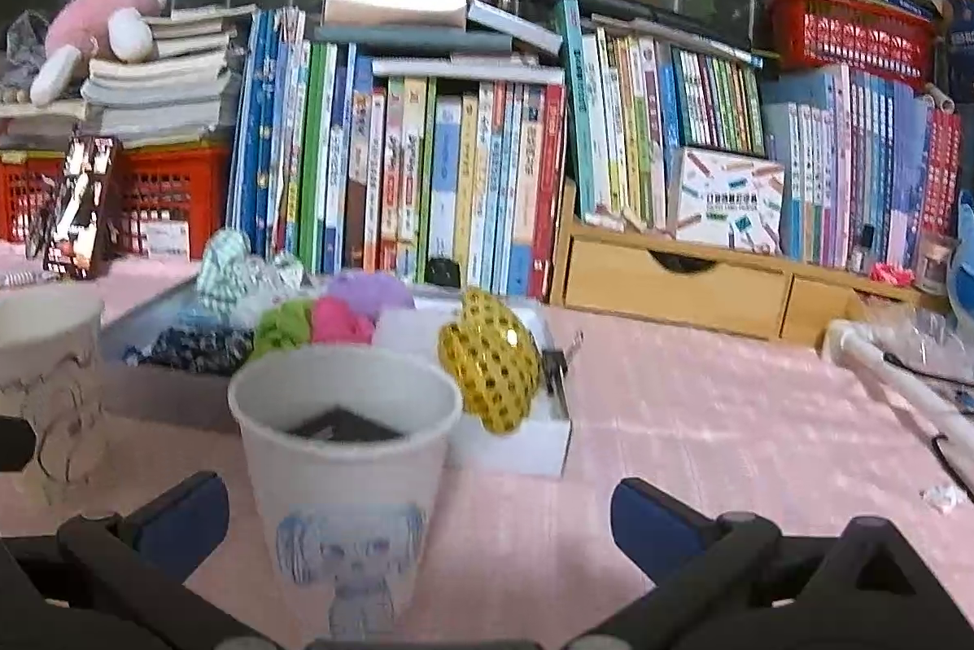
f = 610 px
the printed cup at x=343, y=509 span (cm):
10.2
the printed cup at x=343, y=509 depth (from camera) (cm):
17.4
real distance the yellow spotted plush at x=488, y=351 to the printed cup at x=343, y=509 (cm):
16.0
